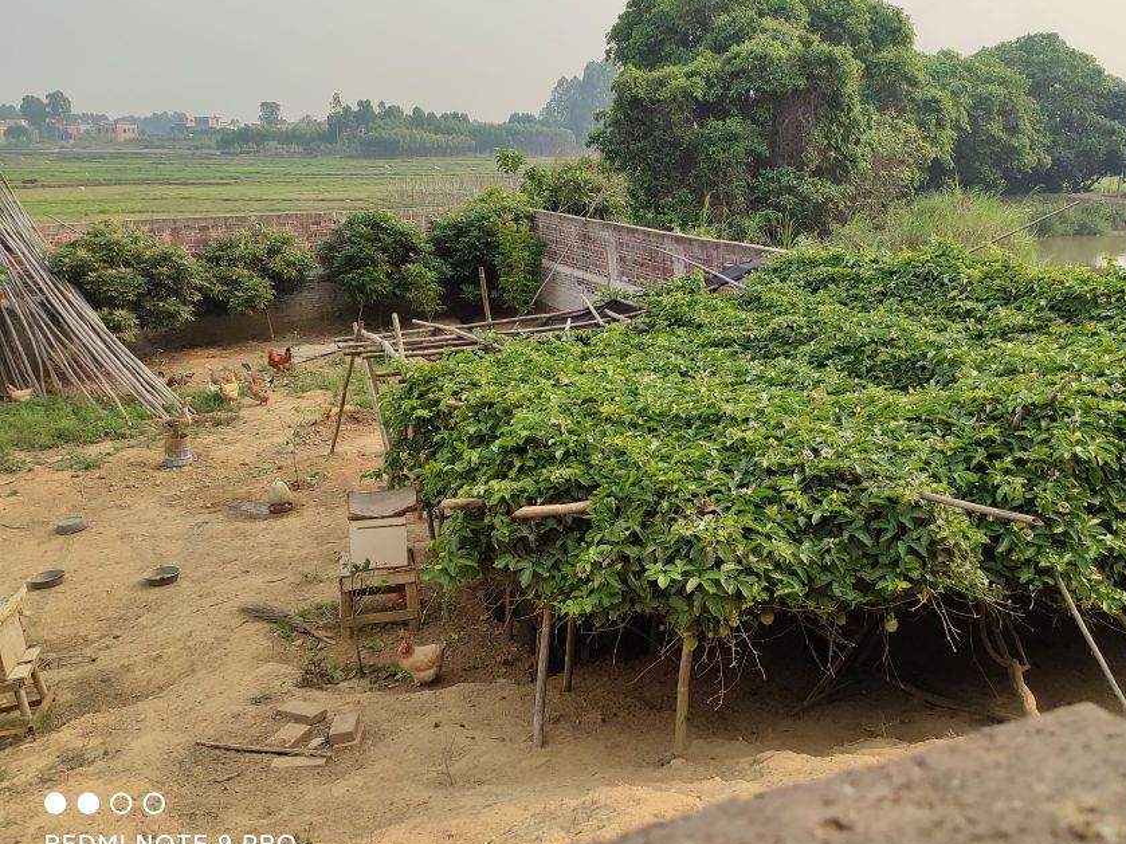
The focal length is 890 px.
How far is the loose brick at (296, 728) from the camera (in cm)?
534.8
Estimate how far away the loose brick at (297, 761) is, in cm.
510.9
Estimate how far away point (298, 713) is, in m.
5.586
